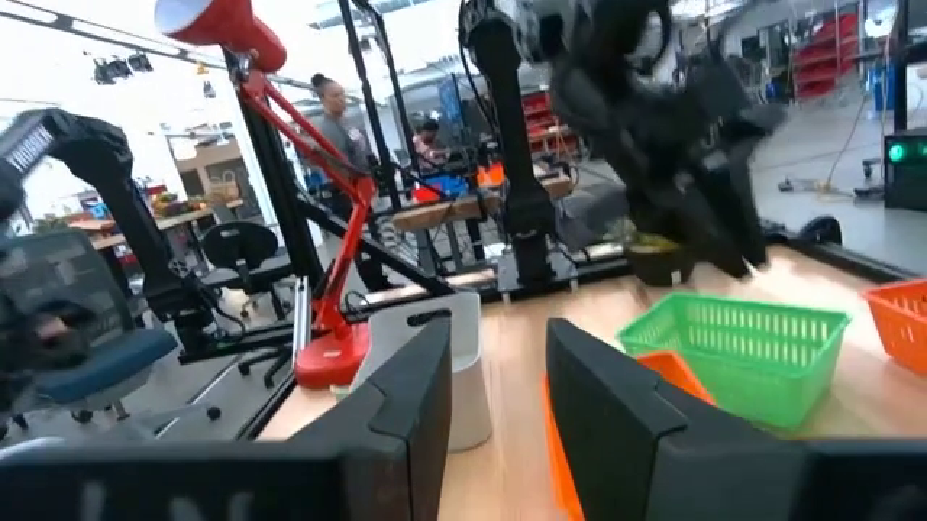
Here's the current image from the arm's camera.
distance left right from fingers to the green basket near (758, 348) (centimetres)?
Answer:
27.2 centimetres to the right.
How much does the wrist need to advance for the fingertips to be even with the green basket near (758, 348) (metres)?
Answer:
0.290 metres from the fingertips.
